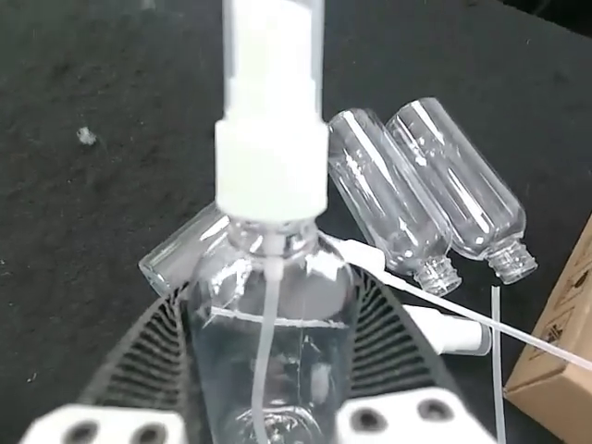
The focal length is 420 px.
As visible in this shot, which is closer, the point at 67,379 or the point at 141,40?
the point at 67,379

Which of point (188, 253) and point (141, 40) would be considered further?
point (141, 40)

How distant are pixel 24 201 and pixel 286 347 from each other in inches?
8.58

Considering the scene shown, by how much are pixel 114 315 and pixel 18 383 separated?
1.98 inches

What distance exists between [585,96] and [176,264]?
315 mm

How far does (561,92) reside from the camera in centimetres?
31.2

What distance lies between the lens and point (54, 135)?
27.6 cm

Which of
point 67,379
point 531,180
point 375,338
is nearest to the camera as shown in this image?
point 375,338

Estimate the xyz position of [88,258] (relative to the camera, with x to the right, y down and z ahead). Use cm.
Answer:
(-11.1, 2.2, 23.1)

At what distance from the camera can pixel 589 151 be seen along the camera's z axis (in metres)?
0.284

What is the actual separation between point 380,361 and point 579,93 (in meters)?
0.321

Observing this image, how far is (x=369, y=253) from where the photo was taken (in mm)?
211

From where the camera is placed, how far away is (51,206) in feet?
0.812

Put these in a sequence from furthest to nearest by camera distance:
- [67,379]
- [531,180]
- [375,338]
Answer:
1. [531,180]
2. [67,379]
3. [375,338]

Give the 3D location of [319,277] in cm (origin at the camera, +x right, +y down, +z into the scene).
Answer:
(0.7, 1.4, 10.2)

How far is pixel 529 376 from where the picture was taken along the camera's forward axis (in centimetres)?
18.8

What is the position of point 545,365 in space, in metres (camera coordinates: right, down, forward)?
(0.109, 0.063, 0.180)

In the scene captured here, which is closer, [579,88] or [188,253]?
[188,253]

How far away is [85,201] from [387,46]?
0.249 meters

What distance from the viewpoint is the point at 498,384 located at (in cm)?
20.7

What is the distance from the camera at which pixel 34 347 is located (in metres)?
0.205

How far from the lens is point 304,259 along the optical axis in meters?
0.099

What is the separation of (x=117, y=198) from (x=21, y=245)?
56mm
